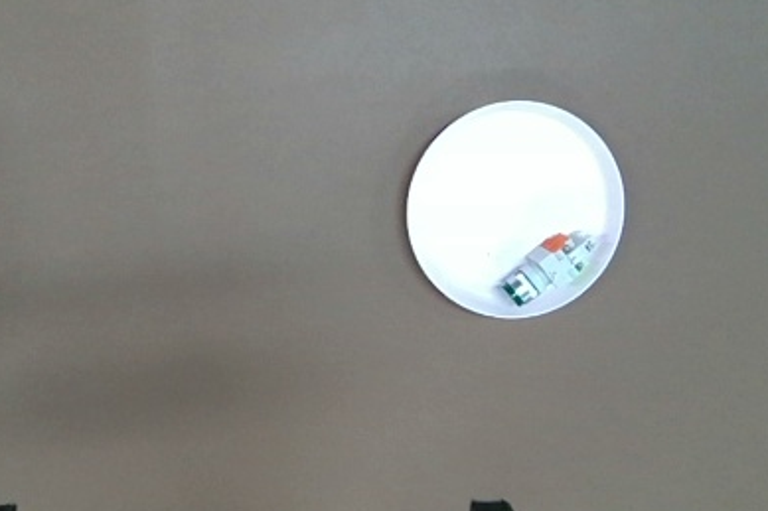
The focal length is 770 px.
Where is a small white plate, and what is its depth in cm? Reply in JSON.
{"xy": [516, 176], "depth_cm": 65.2}
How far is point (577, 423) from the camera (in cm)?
68.8
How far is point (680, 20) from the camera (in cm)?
64.3
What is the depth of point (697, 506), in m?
0.699
